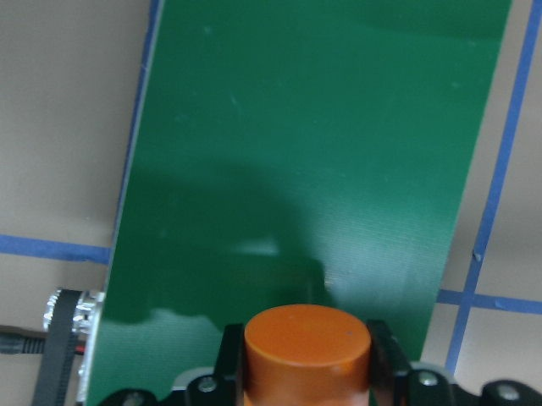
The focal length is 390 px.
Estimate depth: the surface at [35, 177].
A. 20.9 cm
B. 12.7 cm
A
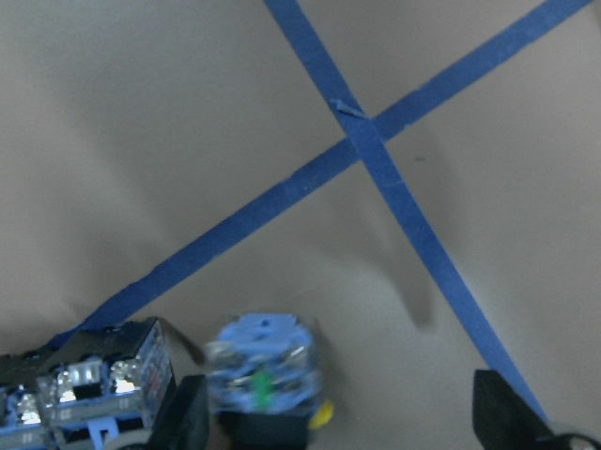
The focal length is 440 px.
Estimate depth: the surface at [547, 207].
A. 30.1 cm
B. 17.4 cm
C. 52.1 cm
B
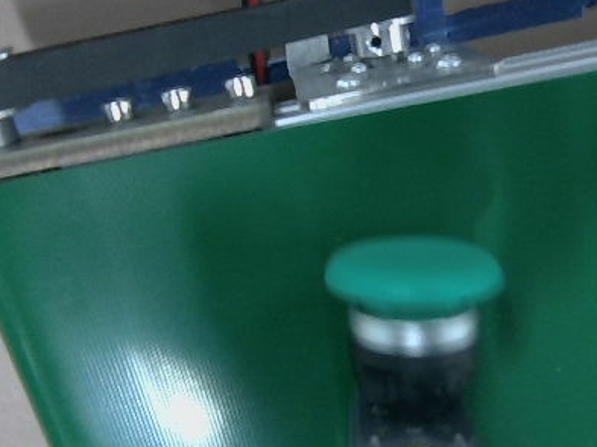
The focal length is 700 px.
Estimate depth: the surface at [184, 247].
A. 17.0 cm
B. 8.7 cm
A
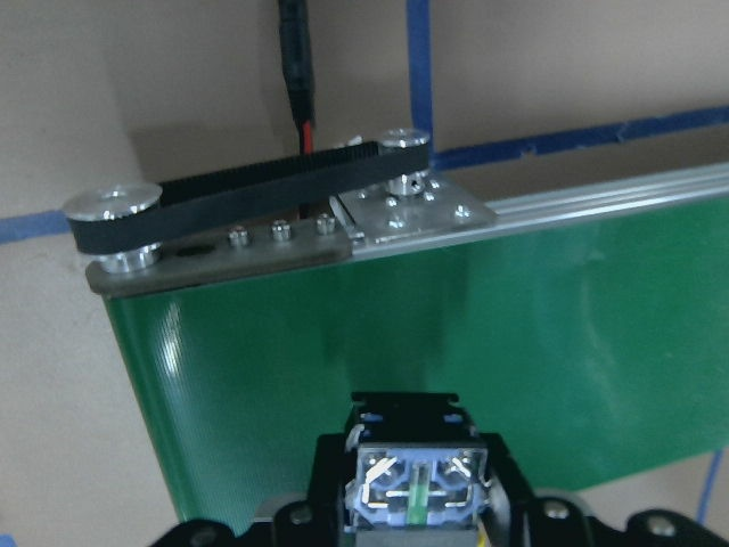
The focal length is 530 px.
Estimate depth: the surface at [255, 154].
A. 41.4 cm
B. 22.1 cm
B
